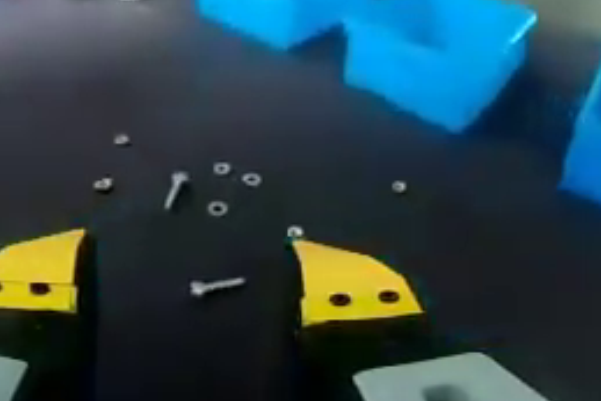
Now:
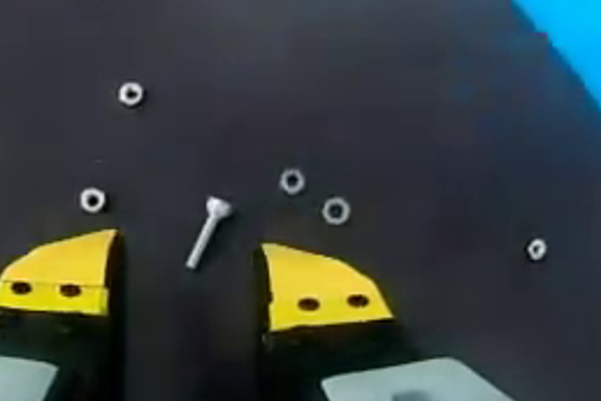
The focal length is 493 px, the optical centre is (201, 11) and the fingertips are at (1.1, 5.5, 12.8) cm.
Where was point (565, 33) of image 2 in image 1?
[392, 88]
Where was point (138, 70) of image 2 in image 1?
[106, 169]
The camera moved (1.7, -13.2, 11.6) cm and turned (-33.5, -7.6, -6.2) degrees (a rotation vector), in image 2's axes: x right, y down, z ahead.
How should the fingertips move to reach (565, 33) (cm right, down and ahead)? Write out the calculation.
Match in image 1: (392, 88)
Lens distortion: noticeable, but triangulation still works here
With the camera's turn undone = (392, 88) rotated by (33.5, 7.6, 6.2) degrees = (498, -191)
Disparity in y = -191 - 33 = -224 px
Pixels from centre = -191 - 11 = -202 px
Depth = (focal length × move down - pixels from centre × move ahead) / disparity = (493 × (-13.2) - (-202) × 11.6) / (-224) = (-6507.6 - (-2343.2)) / (-224) = -4164.4 / (-224) = 18.6 cm
Right of the camera ≈ 17.1 cm
Down from the camera ≈ 1.0 cm
From the fingertips = (right, down, depth) - fingertips = (17.1, 1.0, 18.6) - (1.1, 5.5, 12.8) = (16.0, -4.5, 5.8) cm
Would the fingertips close on that exact spot? no
